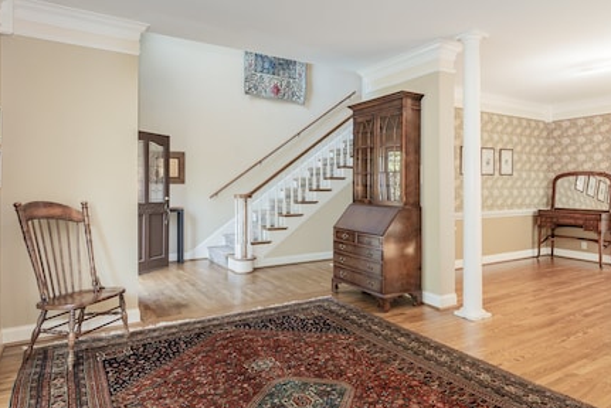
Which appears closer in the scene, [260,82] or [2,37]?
[2,37]

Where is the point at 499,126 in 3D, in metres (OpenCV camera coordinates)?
(3.25, -1.29, 6.71)

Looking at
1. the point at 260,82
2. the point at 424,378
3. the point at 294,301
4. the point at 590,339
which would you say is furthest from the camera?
the point at 260,82

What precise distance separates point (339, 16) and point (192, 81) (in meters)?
4.07

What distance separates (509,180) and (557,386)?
195 inches

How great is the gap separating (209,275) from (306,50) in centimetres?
325

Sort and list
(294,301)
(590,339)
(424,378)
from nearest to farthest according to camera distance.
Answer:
(424,378), (590,339), (294,301)

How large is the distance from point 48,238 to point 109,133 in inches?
39.0

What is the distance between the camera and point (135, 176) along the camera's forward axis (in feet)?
13.0

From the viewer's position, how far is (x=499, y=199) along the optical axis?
266 inches

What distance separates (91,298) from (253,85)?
16.5ft

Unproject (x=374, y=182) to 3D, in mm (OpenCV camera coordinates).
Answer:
(807, -256, 4756)

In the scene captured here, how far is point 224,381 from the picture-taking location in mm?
2726

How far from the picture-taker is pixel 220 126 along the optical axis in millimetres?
7267

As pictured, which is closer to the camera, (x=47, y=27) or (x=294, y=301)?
(x=47, y=27)

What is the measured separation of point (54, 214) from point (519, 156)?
6696 millimetres

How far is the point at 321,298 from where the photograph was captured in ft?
15.2

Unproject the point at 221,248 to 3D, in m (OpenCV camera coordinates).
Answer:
(-1.30, 0.70, 6.90)

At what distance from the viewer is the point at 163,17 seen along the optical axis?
3.70 metres

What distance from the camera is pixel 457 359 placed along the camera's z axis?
2984 mm

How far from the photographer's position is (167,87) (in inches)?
269

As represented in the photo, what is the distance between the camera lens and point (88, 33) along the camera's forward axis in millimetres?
3717

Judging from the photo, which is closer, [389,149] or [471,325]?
[471,325]
